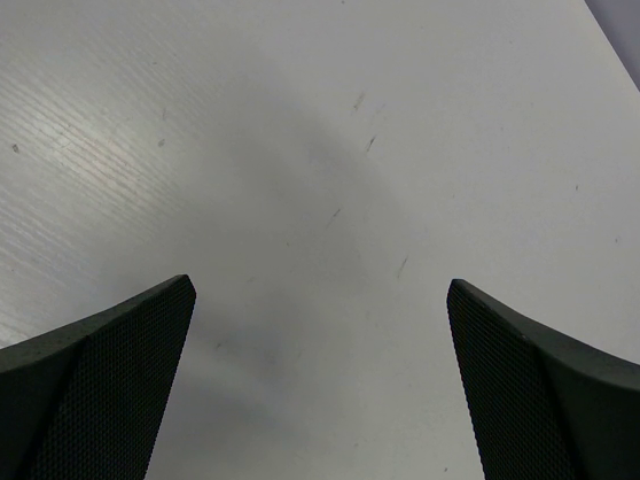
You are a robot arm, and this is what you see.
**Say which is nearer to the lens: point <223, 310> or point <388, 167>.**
Point <223, 310>

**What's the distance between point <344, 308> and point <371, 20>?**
19.2 centimeters

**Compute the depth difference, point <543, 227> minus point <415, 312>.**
5.8 centimeters

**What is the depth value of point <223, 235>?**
25.5 centimeters

